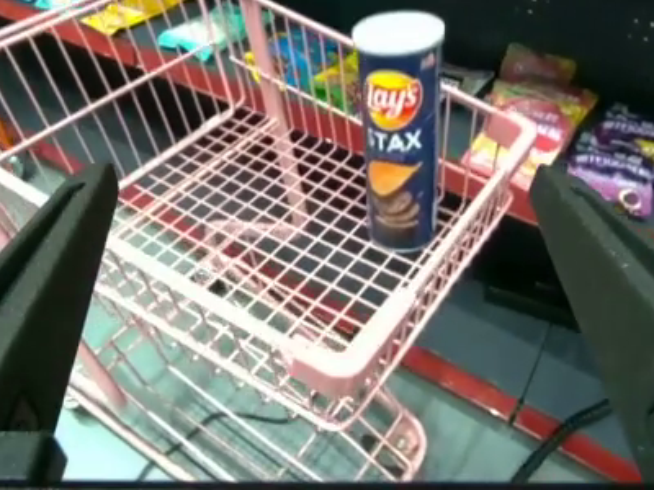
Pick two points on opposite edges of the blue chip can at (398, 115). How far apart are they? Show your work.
Real size ≈ 20.8 cm
Edge pixels: (398, 12), (398, 250)
Size in pixels = 250 - 12 = 238 px
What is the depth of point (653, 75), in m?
0.797
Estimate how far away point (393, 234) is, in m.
0.487
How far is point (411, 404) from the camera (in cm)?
100.5
